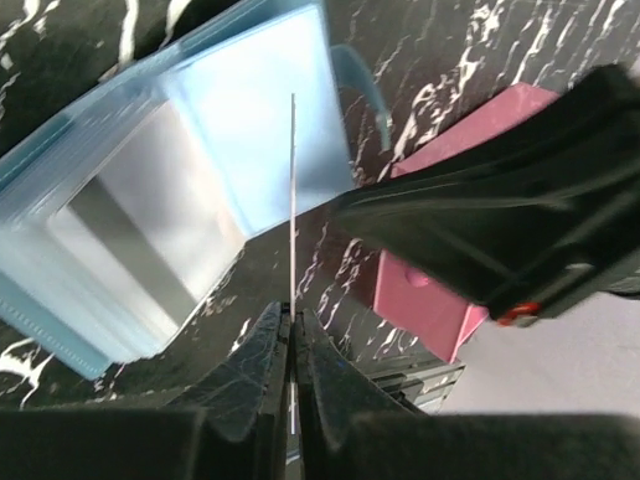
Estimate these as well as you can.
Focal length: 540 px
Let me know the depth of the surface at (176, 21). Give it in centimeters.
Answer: Around 18.0 cm.
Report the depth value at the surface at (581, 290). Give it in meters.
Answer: Around 0.222 m.
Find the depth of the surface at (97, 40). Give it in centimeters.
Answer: Around 16.2 cm.
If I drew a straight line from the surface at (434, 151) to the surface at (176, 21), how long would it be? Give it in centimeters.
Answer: Around 22.8 cm.
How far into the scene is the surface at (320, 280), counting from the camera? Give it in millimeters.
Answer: Around 355 mm.
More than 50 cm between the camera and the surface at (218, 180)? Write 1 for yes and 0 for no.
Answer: 0
